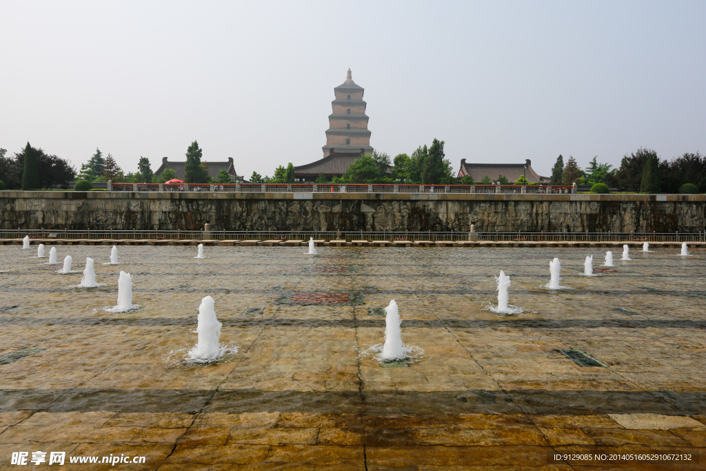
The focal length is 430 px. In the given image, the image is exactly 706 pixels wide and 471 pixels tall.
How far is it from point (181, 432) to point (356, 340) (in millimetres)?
2866

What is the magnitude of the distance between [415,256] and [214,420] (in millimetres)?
14707

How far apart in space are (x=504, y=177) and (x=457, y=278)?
133ft

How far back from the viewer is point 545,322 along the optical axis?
22.4ft

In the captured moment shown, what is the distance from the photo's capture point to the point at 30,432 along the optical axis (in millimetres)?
3307

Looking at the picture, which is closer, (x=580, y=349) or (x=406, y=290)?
(x=580, y=349)

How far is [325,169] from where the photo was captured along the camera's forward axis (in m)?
58.3

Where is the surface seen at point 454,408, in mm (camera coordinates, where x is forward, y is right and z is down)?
(3746, 889, 1522)

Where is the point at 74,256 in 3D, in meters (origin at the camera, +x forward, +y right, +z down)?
(16.97, -11.11, 0.85)

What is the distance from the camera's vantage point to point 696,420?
351 cm

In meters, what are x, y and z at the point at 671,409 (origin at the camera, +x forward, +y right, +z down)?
(3.71, 2.77, 1.51)

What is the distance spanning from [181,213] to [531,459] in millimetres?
28196

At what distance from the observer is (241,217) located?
2822cm

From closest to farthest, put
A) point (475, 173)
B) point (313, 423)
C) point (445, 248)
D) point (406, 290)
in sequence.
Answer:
1. point (313, 423)
2. point (406, 290)
3. point (445, 248)
4. point (475, 173)

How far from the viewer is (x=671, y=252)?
20.0 meters

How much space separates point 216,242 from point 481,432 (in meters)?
21.5

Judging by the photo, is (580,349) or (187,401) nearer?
(187,401)

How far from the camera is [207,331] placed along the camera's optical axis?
17.3 ft

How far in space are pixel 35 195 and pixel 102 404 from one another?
3082cm

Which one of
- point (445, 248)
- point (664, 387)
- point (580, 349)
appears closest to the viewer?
point (664, 387)

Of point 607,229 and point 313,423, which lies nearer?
point 313,423

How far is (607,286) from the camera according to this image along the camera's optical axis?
10.3 metres

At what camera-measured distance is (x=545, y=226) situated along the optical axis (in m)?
28.0
